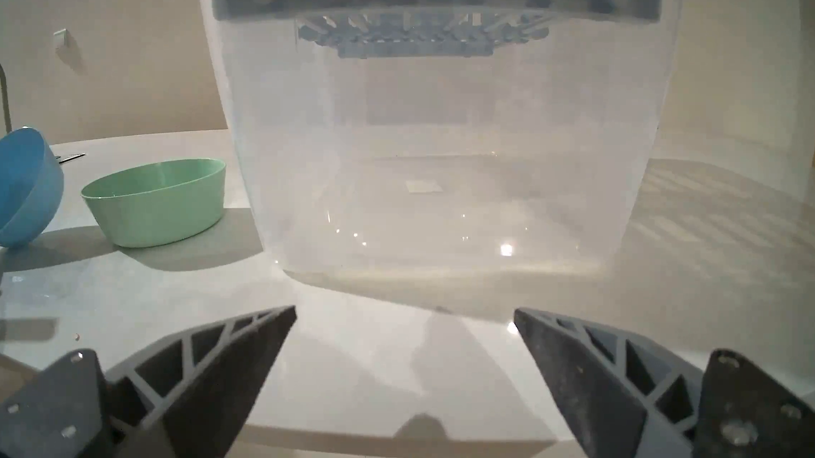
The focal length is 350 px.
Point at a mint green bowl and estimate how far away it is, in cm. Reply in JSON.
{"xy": [162, 203], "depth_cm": 23.2}
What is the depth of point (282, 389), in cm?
13.3
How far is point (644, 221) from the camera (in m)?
0.283
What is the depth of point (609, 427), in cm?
6.5
